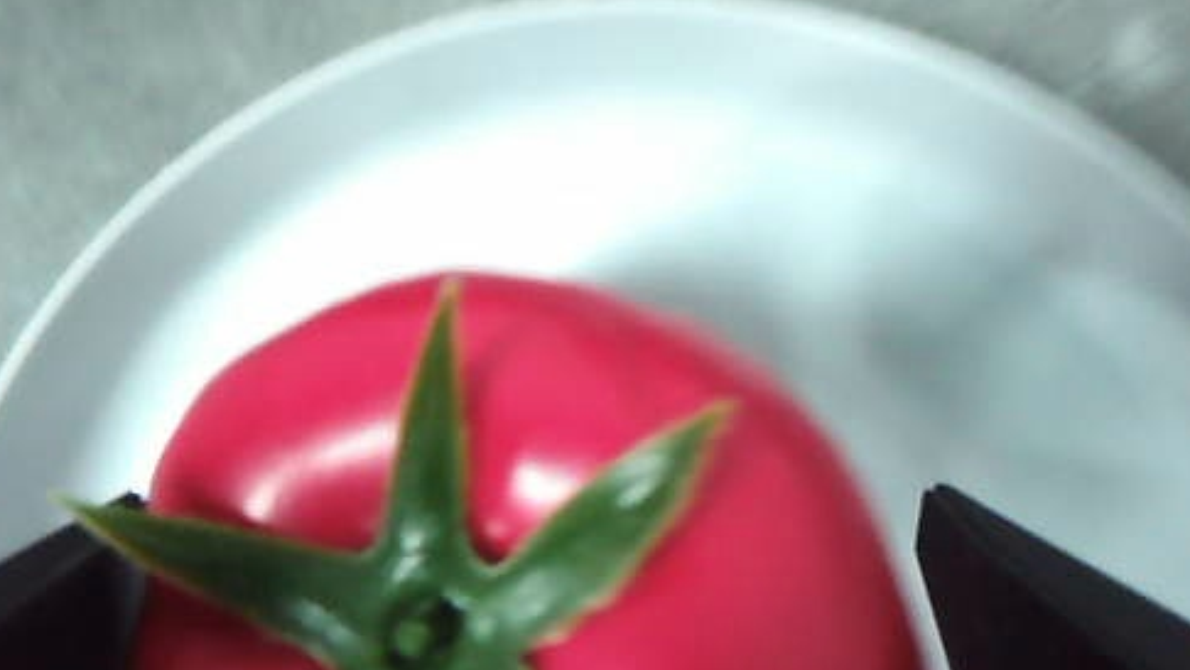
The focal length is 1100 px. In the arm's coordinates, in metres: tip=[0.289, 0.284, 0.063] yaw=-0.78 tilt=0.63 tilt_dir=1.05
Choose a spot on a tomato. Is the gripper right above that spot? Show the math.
Tomato: at (518, 607)
Where the gripper would land: (546, 525)
Error right in the image: about 0.004 m
Error up in the image: about -0.006 m
Image right, in the arm's axes = (cos(yaw), sin(yaw)) = (cos(-0.78), sin(-0.78)) = (0.711, -0.703)
Image up, in the arm's axes = (-sin(yaw), cos(yaw)) = (0.703, 0.711)
Move = error right * image right + error up * image up = 0.004 * (0.711, -0.703) + (-0.006) * (0.703, 0.711) = (-0.001, -0.007) m
Target = tip + move = (0.289, 0.284) + (-0.001, -0.007) = (0.288, 0.277) m
Length of the move = sqrt((-0.001)^2 + (-0.007)^2) = 0.007 m
Lined up (within 0.02 m)? 0.007 < 0.02, so yes
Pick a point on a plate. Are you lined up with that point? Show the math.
Plate: at (715, 143)
Where the gripper would land: (546, 525)
Error right in the image: about 0.019 m
Error up in the image: about 0.053 m
Image right, in the arm's axes = (cos(yaw), sin(yaw)) = (cos(-0.78), sin(-0.78)) = (0.711, -0.703)
Image up, in the arm's axes = (-sin(yaw), cos(yaw)) = (0.703, 0.711)
Move = error right * image right + error up * image up = 0.019 * (0.711, -0.703) + 0.053 * (0.703, 0.711) = (0.051, 0.024) m
Target = tip + move = (0.289, 0.284) + (0.051, 0.024) = (0.340, 0.308) m
Length of the move = sqrt(0.051^2 + 0.024^2) = 0.056 m
Lined up (within 0.02 m)? 0.056 >= 0.02, so no
